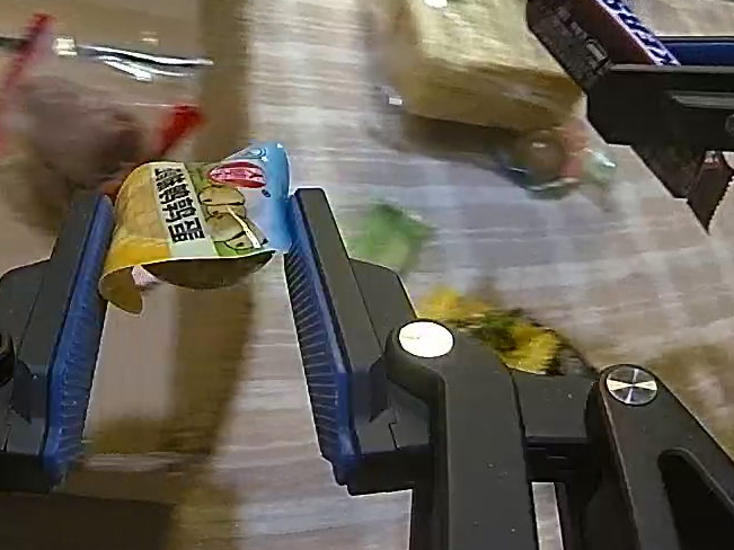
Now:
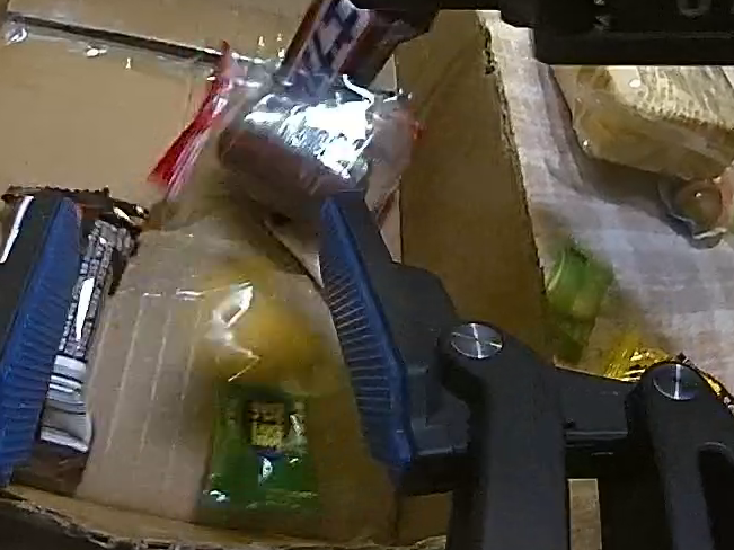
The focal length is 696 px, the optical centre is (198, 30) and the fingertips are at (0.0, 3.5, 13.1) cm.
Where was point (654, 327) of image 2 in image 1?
[482, 281]
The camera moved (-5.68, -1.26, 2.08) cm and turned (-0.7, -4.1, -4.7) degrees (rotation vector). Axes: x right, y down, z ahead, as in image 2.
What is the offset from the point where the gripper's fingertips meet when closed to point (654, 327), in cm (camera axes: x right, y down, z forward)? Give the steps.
Same point in image 1: (482, 281)
Lens distortion: too large to triangulate
Estimated depth ≈ 19.8 cm
Right of the camera ≈ 16.8 cm
Down from the camera ≈ 10.9 cm
Offset = (right, down, depth) - fingertips = (16.8, 10.9, 19.8) - (0.0, 3.5, 13.1) = (16.8, 7.4, 6.7) cm
Between the fingers? no
